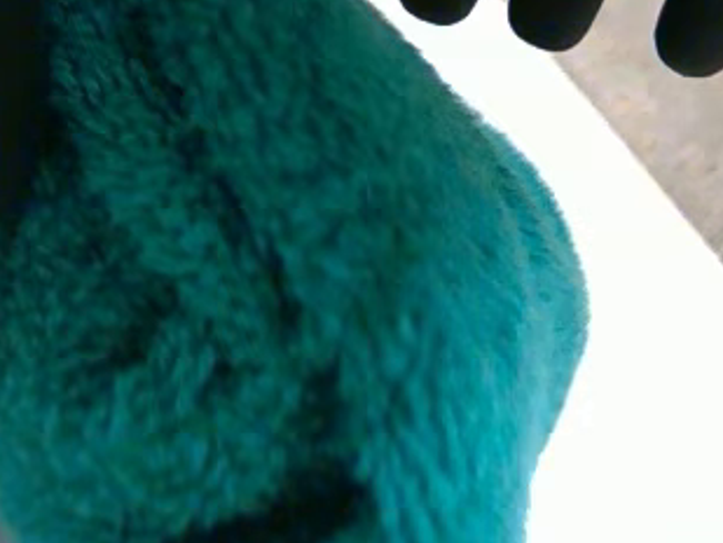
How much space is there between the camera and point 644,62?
0.68m

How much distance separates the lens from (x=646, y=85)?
2.210 feet

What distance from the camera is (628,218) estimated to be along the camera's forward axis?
1.667ft

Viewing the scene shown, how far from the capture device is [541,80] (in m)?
0.62
